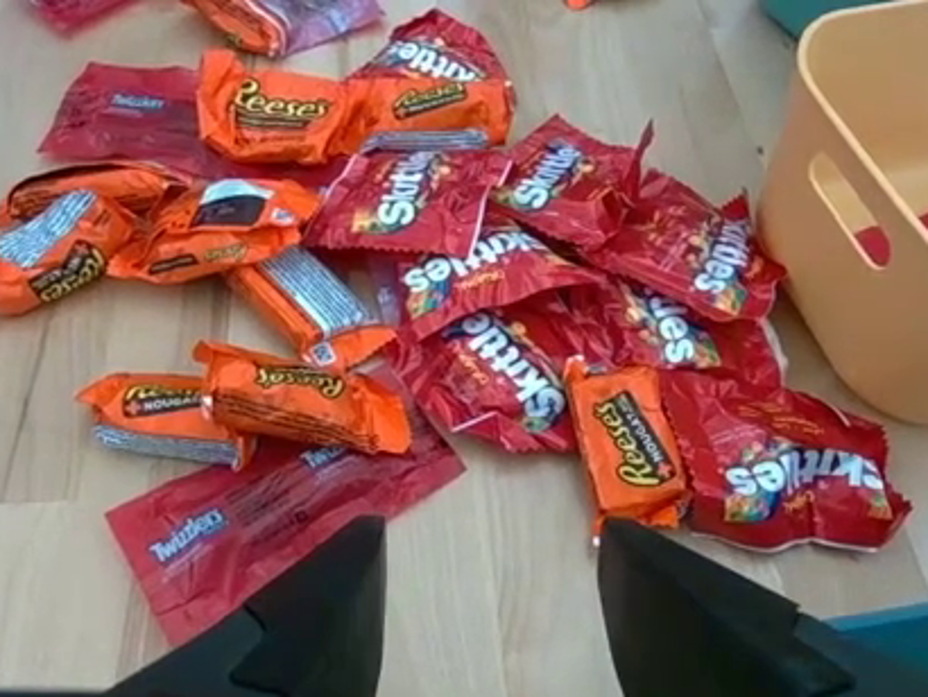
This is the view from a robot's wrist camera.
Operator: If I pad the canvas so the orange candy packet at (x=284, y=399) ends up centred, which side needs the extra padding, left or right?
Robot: left
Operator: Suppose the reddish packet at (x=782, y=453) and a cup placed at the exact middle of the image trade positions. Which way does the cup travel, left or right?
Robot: right
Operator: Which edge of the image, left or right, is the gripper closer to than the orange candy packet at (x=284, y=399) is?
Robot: right
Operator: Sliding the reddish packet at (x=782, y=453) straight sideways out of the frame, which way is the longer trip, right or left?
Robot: left
